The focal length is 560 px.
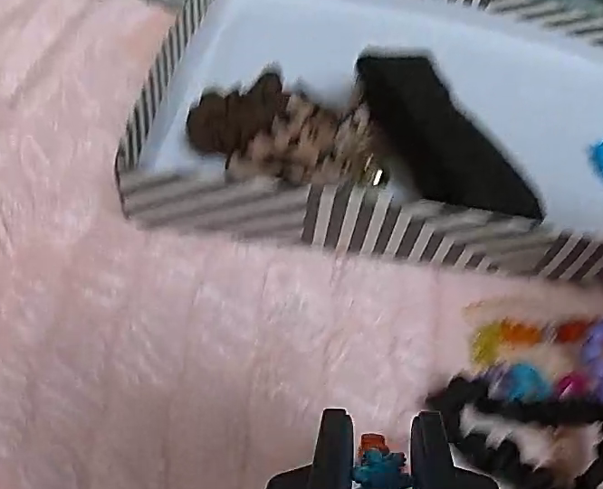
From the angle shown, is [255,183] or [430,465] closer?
[430,465]

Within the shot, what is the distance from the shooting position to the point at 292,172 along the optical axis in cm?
20.7

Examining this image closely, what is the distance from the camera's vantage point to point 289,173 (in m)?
0.208

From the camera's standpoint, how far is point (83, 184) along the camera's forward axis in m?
0.244

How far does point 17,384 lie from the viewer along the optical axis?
180mm

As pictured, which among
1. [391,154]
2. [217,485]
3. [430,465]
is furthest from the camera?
[391,154]

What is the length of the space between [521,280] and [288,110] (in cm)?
12.6

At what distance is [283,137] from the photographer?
0.665 ft

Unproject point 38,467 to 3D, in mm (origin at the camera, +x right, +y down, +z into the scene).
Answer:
(-91, 71, 162)

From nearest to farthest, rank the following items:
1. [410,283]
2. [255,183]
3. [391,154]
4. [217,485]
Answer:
[217,485], [255,183], [410,283], [391,154]

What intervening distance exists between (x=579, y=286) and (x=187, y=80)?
226mm

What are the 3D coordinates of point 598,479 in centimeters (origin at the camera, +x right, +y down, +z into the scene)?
(10.3, 8.2, 16.3)

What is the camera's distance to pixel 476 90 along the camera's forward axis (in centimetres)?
32.1

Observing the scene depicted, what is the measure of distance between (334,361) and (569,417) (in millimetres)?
91

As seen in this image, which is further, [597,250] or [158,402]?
[597,250]

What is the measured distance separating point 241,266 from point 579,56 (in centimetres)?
31.1

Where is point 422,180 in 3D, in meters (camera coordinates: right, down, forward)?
(0.052, -0.029, 0.240)

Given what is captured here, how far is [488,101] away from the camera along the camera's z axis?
31.5 centimetres

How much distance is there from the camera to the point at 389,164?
0.260 m

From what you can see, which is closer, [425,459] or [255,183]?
[425,459]

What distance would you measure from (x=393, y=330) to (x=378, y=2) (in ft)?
0.835

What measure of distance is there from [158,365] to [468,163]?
0.151 m

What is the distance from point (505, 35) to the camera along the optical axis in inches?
14.47
